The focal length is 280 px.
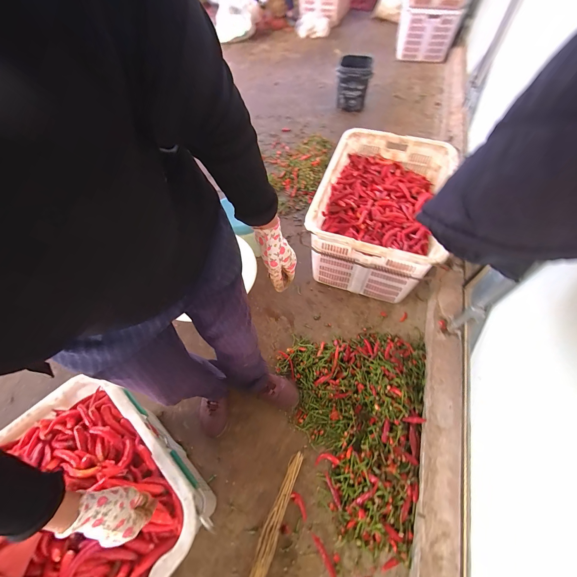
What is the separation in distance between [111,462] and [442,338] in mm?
1054

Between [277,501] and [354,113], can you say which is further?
[354,113]

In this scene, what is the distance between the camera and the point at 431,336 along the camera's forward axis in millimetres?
1044

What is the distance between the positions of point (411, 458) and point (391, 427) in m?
0.098

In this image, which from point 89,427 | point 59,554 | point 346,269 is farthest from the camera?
point 346,269

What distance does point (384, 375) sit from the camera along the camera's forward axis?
3.171ft

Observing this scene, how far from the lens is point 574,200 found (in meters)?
0.250

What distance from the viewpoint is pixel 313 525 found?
2.656 ft

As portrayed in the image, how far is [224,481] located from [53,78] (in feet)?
3.325

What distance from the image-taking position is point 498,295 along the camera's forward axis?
0.828 meters

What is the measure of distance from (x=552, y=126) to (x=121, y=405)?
34.46 inches

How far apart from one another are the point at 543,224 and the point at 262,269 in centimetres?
106.7

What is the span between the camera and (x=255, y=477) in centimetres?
88.3

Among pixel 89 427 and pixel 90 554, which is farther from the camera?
pixel 89 427

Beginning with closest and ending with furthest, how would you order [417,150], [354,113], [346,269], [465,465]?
[465,465] < [346,269] < [417,150] < [354,113]

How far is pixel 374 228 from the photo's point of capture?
1073 mm

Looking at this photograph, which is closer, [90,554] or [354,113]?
[90,554]

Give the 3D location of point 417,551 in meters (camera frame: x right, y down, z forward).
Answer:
(0.343, 0.699, 0.737)

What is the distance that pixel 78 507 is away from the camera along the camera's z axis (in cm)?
36.2

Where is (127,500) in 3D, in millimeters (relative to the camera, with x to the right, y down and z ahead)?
(-241, 317, 414)

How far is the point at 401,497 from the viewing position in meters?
0.797

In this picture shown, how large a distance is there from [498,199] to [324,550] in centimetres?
96.6

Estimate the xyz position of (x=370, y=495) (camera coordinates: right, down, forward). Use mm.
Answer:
(236, 593, 795)
